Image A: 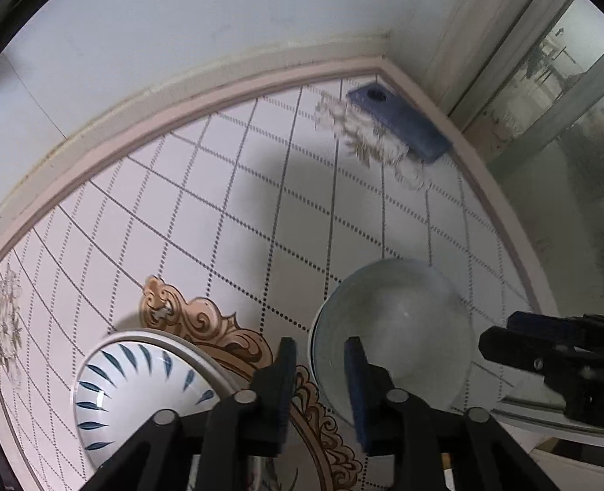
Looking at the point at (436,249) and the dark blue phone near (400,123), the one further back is the dark blue phone near (400,123).
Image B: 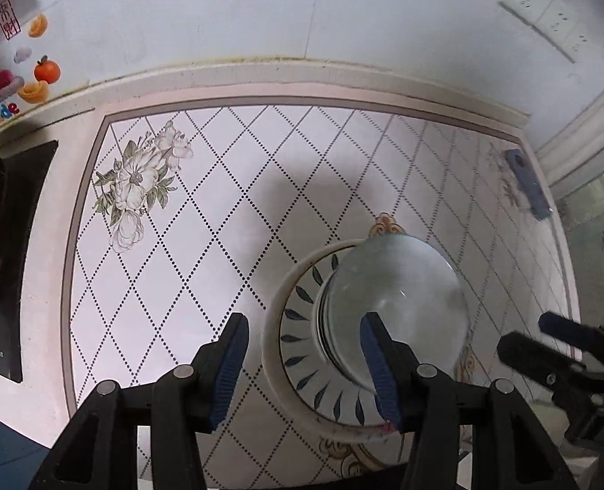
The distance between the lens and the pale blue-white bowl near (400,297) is 18.7 cm.
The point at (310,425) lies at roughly 20.7 cm from the camera.
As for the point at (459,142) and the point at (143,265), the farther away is the point at (459,142).
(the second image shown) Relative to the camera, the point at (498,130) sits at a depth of 44.0 cm.
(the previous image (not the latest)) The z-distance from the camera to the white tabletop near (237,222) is 27.7 cm.
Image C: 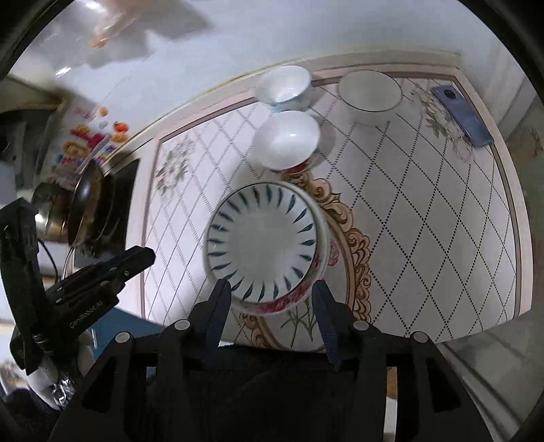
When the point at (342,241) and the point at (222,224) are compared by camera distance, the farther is the point at (222,224).
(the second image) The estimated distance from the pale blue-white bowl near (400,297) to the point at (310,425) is 14.0 cm.
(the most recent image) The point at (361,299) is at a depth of 26.8 cm.
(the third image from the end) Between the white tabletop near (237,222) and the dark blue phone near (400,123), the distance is 25.4 cm.
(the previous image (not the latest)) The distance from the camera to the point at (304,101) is 37.7 cm.
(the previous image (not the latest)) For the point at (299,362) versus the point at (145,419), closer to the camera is the point at (145,419).
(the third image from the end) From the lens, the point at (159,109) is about 32.1 cm away.
